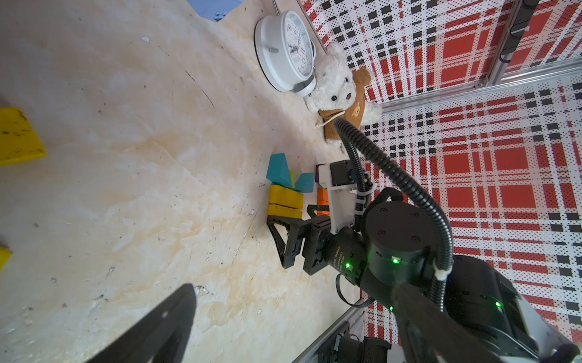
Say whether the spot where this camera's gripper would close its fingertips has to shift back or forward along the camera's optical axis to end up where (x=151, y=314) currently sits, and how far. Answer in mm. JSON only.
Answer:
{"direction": "back", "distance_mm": 22}

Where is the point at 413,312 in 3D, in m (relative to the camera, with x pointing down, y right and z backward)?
(0.049, 0.047, -0.081)

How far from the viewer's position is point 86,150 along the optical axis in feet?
0.525

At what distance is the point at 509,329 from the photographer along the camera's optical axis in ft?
0.595

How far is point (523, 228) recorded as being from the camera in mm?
610

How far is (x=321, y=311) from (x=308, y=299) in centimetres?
8.2

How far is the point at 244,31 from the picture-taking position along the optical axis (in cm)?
31.6

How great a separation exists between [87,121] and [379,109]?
2.176 feet

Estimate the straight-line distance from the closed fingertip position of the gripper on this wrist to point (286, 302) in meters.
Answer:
0.319

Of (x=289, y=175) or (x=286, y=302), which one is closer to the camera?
(x=289, y=175)

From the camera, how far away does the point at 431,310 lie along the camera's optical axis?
0.075 meters

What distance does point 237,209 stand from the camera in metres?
0.286

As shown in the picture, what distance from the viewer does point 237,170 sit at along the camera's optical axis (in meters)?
0.289

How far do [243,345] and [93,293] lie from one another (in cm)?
20.0

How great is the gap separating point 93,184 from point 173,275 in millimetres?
106

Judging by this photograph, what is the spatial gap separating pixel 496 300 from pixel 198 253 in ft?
1.003

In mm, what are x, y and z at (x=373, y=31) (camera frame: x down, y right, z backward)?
(-405, 233, -597)

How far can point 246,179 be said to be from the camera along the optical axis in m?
0.303

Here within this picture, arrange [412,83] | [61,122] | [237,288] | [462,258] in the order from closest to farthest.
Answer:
[61,122], [462,258], [237,288], [412,83]

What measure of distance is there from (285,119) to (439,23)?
1.703 ft

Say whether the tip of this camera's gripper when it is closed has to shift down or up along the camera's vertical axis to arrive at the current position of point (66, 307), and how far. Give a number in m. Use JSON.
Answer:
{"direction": "down", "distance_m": 0.035}

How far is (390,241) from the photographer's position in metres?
0.180

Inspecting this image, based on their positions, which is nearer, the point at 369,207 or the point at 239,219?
the point at 369,207

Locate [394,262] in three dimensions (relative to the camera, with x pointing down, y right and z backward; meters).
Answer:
(0.066, 0.086, -0.174)

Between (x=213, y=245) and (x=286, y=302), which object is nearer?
(x=213, y=245)

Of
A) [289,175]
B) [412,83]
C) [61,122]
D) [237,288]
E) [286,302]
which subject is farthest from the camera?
[412,83]

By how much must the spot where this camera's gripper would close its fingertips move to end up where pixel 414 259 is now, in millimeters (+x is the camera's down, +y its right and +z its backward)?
(12, 101, -76)
